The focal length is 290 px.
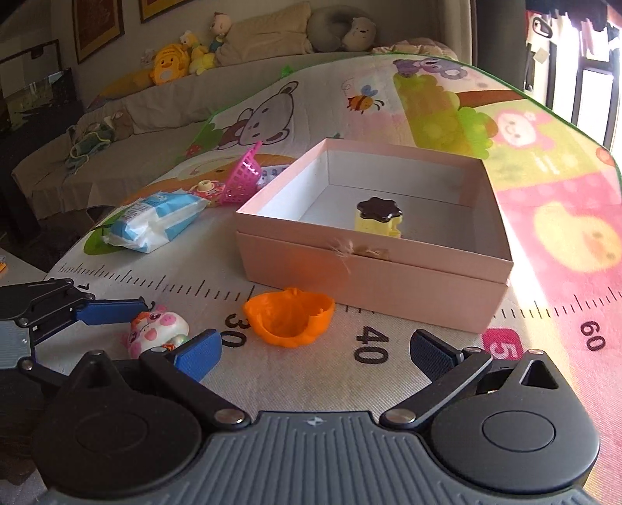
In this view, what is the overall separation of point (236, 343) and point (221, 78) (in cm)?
139.9

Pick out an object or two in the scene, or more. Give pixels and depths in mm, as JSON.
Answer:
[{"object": "large foam play mat", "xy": [446, 116], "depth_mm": 417}, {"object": "small doll", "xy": [218, 33], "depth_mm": 1097}, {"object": "cream cushion", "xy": [264, 33], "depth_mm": 1035}, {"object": "grey neck pillow", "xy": [342, 28], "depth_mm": 983}, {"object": "long beige fabric sofa", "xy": [155, 104], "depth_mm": 1305}]

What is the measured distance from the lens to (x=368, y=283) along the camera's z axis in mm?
197

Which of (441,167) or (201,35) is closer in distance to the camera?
(441,167)

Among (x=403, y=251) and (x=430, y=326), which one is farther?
(x=430, y=326)

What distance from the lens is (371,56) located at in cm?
58.2

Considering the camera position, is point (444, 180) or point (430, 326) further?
point (444, 180)

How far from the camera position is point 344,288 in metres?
0.209

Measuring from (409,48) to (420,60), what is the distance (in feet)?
0.567

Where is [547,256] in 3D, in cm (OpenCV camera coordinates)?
(24.3, -0.6, 23.2)

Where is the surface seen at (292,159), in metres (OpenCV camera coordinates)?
(-0.040, -0.182, 0.490)

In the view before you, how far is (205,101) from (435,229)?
4.616 ft

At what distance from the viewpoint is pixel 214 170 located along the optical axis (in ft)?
1.548

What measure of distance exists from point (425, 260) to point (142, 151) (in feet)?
4.220

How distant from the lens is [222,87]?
1.170 metres

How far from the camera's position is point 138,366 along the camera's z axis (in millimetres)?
78

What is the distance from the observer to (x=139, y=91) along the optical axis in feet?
4.223

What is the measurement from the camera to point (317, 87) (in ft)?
1.940
